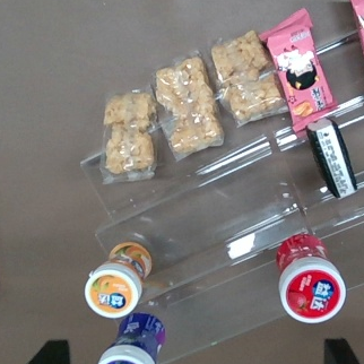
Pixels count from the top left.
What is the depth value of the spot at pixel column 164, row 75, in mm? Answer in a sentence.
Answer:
The distance from the camera to the spot at pixel column 164, row 75 is 540 mm.
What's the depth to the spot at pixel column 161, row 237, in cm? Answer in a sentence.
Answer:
The spot at pixel column 161, row 237 has a depth from the camera of 60.9 cm.
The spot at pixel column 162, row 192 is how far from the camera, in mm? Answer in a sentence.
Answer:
The distance from the camera to the spot at pixel column 162, row 192 is 595 mm.
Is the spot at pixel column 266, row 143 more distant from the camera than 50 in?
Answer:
no
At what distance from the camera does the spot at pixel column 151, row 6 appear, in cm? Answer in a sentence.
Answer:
The camera is separated from the spot at pixel column 151, row 6 by 54.9 cm.
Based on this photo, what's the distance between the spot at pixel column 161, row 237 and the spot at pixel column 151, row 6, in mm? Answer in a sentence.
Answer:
The Euclidean distance from the spot at pixel column 161, row 237 to the spot at pixel column 151, row 6 measures 301 mm.
